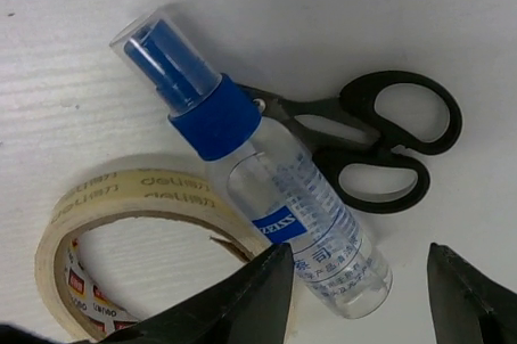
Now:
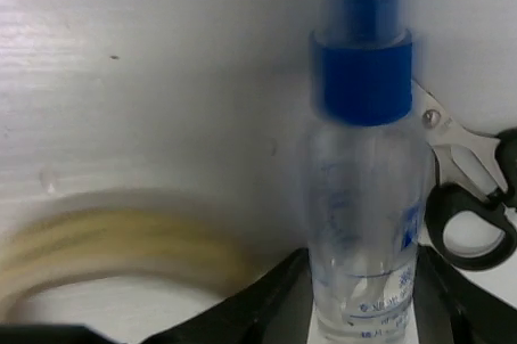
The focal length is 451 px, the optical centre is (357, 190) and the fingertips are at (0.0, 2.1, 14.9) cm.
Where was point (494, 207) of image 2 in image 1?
[376, 152]
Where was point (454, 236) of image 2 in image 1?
[364, 188]
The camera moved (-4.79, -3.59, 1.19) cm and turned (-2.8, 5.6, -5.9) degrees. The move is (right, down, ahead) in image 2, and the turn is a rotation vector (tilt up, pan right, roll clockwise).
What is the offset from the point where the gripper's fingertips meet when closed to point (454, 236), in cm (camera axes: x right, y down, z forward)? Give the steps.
Same point in image 1: (364, 188)
Lens distortion: small
Corrected for the turn = (364, 188) rotated by (2.8, -5.6, 5.9) degrees = (321, 164)
Parallax in x = 321 - 454 = -133 px
Pixels from centre = 321 - 357 = -36 px
Depth = (focal length * move right - pixels from centre * move ahead) / parallax = (451 * (-4.79) - (-36) * 1.19) / (-133) = (-2160.29 - (-42.84)) / (-133) = -2117.45 / (-133) = 15.9 cm
Right of the camera = (x - centre x) * depth / focal length = (454 - 357) * 15.9 / 451 = 3.4 cm
Down from the camera = (y - centre y) * depth / focal length = (236 - 190) * 15.9 / 451 = 1.6 cm
Offset = (right, down, depth) - fingertips = (3.4, 1.6, 15.9) - (0.0, 2.1, 14.9) = (3.4, -0.5, 1.0) cm
Between the fingers? maybe
